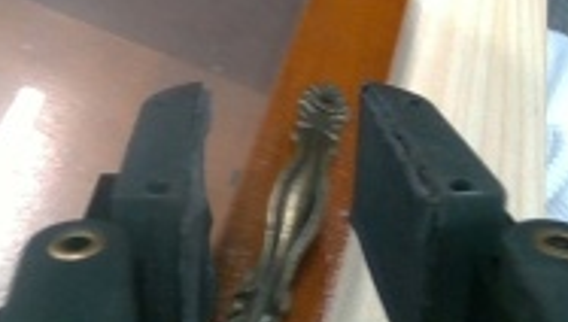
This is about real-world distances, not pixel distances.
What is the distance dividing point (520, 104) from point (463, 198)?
17.2 centimetres

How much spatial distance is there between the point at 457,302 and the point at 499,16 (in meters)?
0.196

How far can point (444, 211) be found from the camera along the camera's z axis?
0.076 meters

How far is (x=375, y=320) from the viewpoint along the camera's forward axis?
0.181m

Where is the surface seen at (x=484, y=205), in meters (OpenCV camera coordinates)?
(0.022, 0.005, 0.076)

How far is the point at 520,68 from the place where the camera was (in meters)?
0.243

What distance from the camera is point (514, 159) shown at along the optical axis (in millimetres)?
222

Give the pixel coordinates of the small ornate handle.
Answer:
(280, 241)

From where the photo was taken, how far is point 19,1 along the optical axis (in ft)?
0.537

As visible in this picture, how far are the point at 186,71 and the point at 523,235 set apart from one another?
4.19 inches

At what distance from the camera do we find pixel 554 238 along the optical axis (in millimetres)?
76

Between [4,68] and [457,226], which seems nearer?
[457,226]

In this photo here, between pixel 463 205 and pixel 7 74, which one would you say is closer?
pixel 463 205

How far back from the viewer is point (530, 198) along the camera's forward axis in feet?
0.711

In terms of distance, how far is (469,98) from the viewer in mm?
229

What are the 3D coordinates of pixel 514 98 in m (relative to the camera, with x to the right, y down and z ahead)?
(0.079, -0.022, 0.235)

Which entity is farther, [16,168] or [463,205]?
[16,168]

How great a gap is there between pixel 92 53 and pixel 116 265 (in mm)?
107
